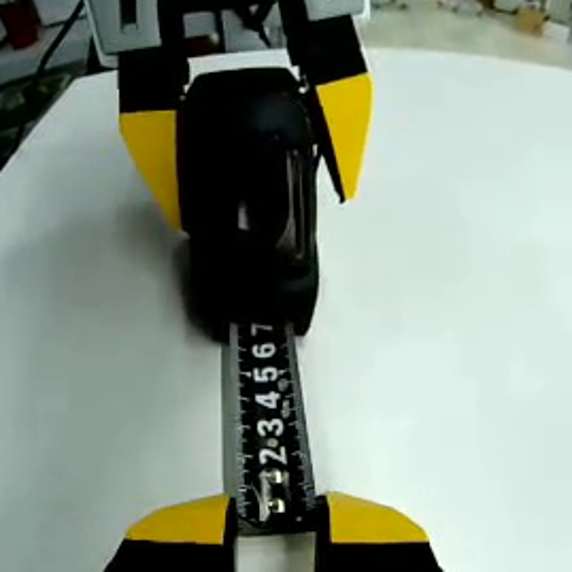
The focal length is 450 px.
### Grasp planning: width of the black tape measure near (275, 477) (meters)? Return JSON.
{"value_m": 0.023}

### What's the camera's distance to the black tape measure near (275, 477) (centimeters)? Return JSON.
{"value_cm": 12.3}

